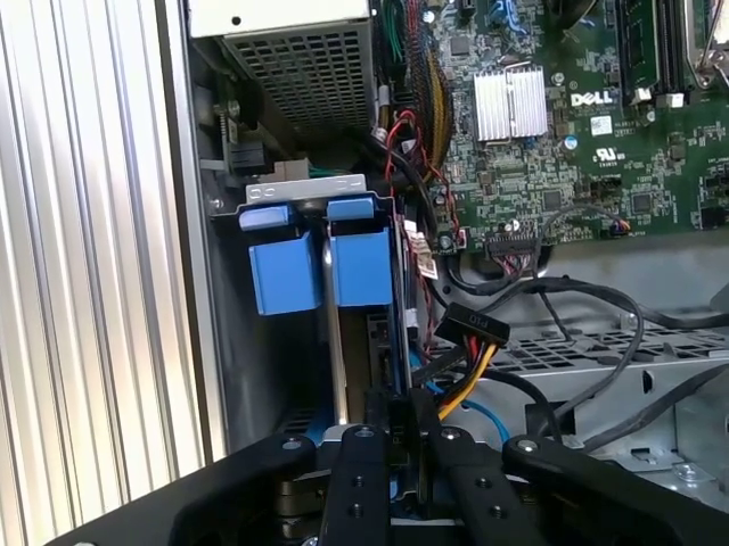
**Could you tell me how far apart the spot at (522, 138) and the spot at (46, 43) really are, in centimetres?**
~35 cm

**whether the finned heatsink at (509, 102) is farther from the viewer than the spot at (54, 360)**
No

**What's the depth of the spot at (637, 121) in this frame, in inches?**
It's 11 in away.

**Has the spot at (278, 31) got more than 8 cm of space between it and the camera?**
Yes

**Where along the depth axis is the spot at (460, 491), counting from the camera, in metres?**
Depth: 0.09 m.

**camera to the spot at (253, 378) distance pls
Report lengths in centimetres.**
Looks like 21 cm.

